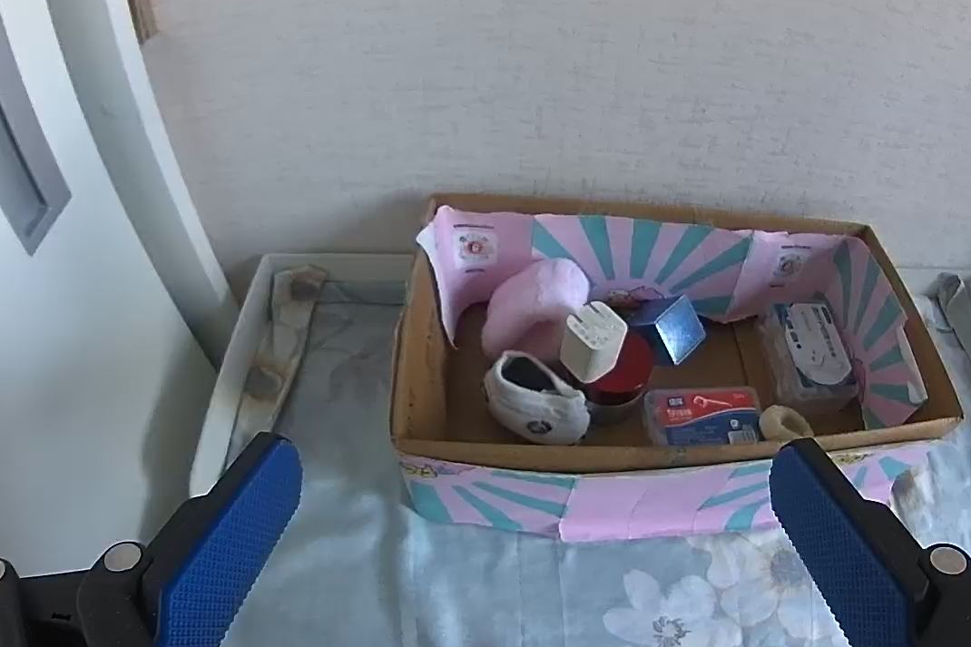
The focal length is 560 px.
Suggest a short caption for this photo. Gripper facing a box of odds and ends
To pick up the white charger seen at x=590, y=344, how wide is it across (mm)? 36 millimeters
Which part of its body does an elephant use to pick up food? An elephant picks up food with its trunk.
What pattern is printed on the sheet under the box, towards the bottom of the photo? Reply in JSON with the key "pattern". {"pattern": "flowers"}
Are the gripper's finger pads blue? Yes, the pads on both fingers are blue.
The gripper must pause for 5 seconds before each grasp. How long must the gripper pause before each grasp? 5 seconds
